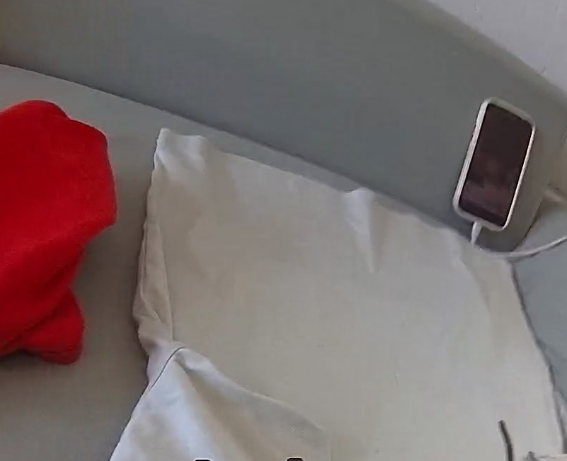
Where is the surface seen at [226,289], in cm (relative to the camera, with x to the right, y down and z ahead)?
(-3.8, 3.9, 34.3)

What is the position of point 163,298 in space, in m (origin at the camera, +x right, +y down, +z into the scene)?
(-0.071, 0.039, 0.301)

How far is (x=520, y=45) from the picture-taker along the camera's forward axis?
2.294ft

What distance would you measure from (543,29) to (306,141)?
42.0cm

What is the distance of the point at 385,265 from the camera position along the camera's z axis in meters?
0.471

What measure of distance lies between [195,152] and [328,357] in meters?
0.238

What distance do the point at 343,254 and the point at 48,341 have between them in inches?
11.05

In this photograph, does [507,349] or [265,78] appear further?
[265,78]

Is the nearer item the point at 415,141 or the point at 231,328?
the point at 231,328

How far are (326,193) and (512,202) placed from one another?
266 millimetres

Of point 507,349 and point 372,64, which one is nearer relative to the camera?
point 507,349

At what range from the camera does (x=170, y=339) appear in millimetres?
274

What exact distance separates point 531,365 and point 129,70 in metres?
0.536

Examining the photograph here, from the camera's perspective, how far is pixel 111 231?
13.96 inches

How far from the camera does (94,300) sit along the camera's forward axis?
0.955 feet

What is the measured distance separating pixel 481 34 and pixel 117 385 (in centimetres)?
63.2

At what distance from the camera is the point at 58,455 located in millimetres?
192

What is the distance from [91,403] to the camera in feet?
0.738

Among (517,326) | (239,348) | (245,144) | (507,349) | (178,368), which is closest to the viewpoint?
(178,368)

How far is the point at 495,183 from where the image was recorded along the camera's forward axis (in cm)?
62.4

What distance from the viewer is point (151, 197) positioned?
39.8 centimetres

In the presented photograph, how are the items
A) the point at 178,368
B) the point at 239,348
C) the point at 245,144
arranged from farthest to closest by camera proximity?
the point at 245,144 > the point at 239,348 > the point at 178,368

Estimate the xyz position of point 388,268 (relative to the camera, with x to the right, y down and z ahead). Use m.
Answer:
(0.096, 0.032, 0.471)
